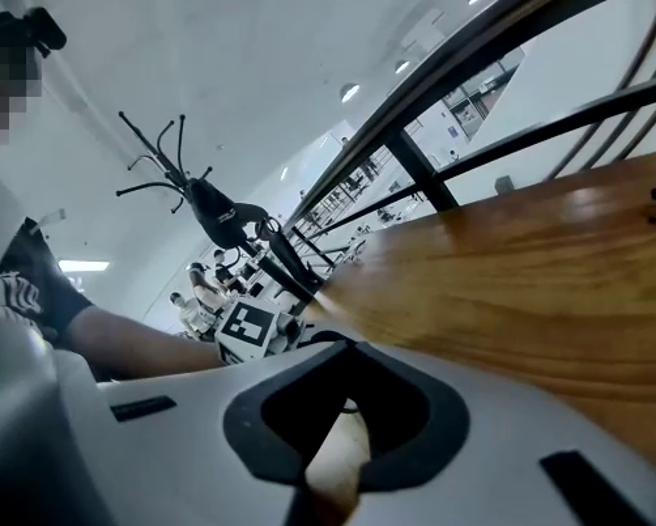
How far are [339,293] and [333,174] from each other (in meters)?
0.445

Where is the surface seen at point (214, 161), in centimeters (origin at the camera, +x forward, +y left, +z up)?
(341.3, 230.7, 196.3)

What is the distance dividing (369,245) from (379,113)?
40.3 cm

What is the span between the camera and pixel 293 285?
0.747 metres

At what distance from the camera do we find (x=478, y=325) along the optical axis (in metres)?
0.195

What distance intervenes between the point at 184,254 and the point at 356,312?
4.696 m

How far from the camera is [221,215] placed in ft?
1.943

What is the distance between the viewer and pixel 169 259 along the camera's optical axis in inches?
144.74

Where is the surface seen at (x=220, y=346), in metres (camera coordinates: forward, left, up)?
(0.207, 0.123, -0.095)

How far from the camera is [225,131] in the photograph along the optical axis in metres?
3.147

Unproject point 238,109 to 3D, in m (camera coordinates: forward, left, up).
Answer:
(2.977, 1.778, 2.844)

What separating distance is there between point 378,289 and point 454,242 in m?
0.190

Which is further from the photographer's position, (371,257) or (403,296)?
(371,257)

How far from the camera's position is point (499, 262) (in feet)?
0.712

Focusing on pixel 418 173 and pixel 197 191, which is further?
pixel 197 191

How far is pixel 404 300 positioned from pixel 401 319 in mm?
42

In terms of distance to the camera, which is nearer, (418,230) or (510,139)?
(510,139)

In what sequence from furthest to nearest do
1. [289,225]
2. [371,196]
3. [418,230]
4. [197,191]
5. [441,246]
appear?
[371,196]
[289,225]
[197,191]
[418,230]
[441,246]

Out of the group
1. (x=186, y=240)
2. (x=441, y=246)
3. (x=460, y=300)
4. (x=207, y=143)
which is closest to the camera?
(x=460, y=300)

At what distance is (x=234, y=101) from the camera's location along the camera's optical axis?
9.182 feet

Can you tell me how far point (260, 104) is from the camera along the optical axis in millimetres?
3158

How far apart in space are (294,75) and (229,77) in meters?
1.392

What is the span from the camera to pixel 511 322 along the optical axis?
0.530 ft
